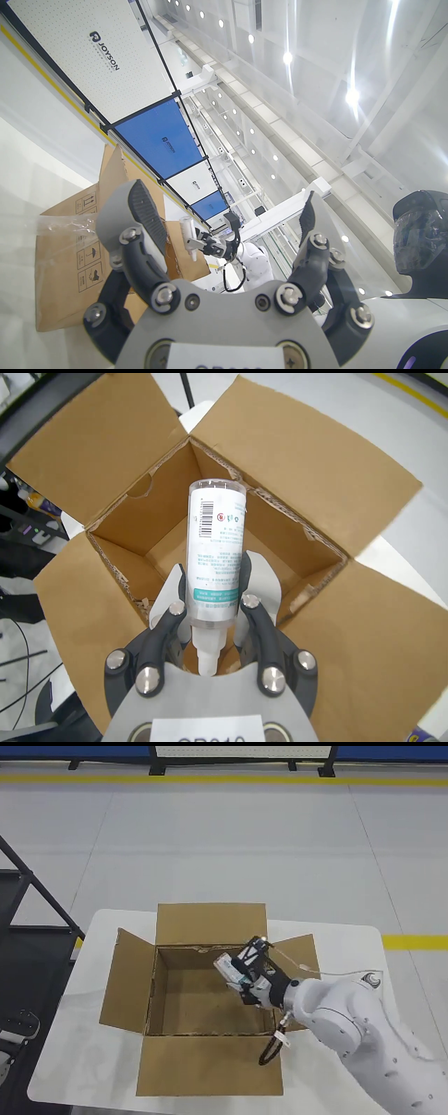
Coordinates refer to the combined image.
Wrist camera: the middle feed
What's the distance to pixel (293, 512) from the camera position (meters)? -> ~0.220 m
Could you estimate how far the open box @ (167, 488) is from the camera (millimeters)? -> ~318 mm
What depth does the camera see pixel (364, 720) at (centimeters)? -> ~13.2 cm
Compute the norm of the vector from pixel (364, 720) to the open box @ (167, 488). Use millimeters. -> ~398 mm
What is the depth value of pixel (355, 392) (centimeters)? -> ~118.3 cm
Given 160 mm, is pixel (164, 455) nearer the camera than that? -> no
